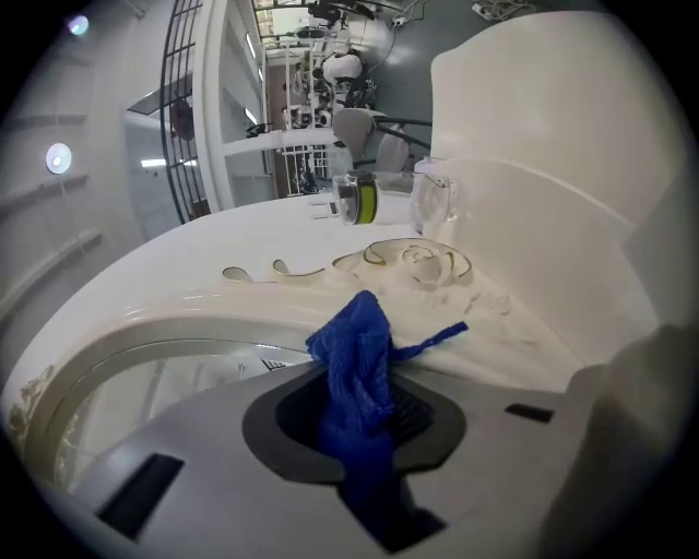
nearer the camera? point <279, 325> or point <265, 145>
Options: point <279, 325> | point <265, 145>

point <279, 325>

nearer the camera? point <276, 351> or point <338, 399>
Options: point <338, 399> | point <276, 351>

point <338, 399>

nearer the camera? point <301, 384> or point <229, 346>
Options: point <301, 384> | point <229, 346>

point <301, 384>

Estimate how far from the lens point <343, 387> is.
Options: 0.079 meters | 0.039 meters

0.079 meters

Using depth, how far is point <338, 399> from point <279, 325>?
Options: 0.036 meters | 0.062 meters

0.062 meters

